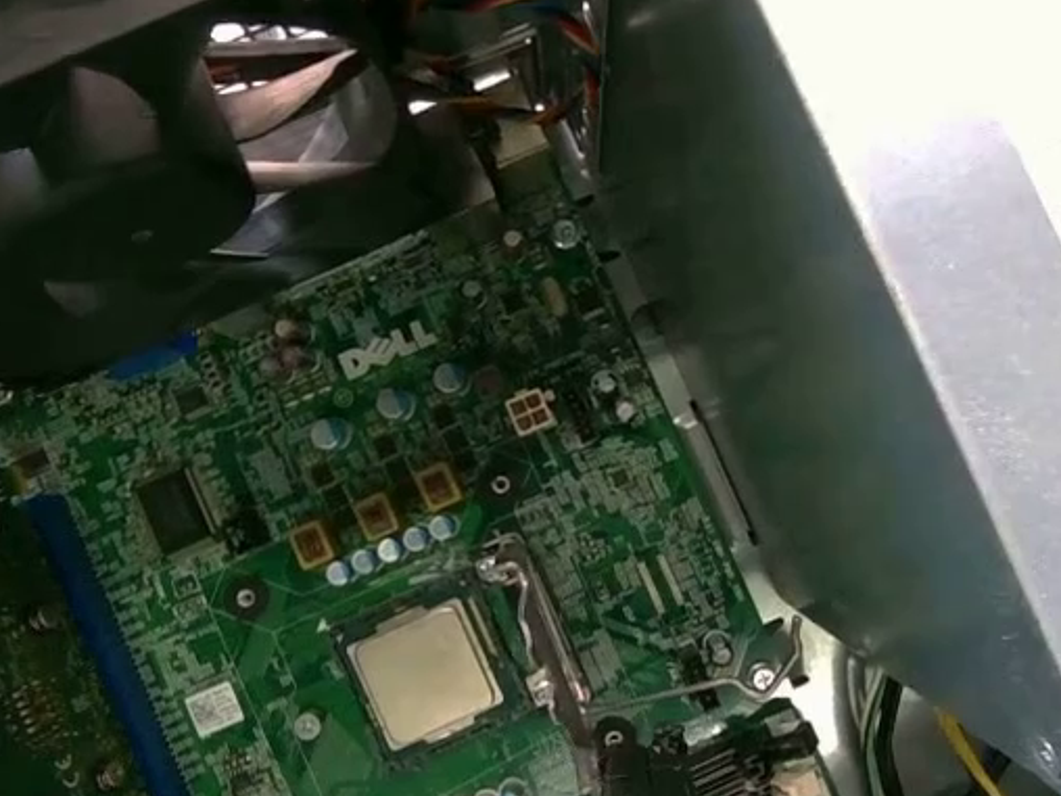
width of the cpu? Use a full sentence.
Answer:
Measured across, the cpu comes to 0.033 m.
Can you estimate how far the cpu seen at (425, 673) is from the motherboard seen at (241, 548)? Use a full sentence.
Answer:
The 3D distance between the motherboard and the cpu comes to 0.059 m.
